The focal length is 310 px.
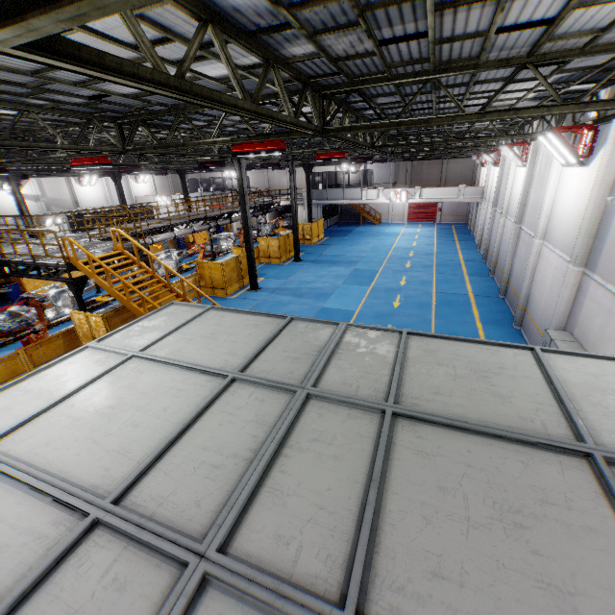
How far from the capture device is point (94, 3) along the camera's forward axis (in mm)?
1784

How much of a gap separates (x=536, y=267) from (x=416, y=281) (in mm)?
8302

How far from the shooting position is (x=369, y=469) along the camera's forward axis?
2.88 meters

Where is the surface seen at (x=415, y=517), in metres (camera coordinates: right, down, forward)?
(0.87, 1.68, 2.46)

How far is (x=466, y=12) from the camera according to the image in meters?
4.64

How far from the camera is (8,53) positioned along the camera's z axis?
7.84 feet

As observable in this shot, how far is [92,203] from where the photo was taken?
131 ft

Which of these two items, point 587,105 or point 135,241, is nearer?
point 587,105

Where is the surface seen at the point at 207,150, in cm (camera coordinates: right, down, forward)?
(-797, -1247, 2441)

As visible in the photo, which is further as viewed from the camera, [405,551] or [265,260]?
[265,260]

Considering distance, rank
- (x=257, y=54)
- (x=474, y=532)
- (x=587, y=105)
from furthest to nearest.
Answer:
(x=587, y=105) → (x=257, y=54) → (x=474, y=532)

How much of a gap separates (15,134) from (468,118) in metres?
17.2

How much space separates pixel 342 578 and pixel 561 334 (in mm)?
10519

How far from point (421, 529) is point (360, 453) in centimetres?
81

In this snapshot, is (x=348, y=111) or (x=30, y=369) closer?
(x=348, y=111)

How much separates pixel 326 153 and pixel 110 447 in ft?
52.5

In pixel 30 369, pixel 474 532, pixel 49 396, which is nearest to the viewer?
pixel 474 532

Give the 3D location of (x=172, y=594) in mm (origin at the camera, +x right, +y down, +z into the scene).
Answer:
(-890, 1891, 2027)

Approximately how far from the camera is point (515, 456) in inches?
115

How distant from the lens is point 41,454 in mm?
3209

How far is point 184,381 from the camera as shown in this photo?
4.27 metres

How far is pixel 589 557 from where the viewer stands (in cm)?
216

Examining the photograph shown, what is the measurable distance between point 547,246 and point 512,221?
658 centimetres
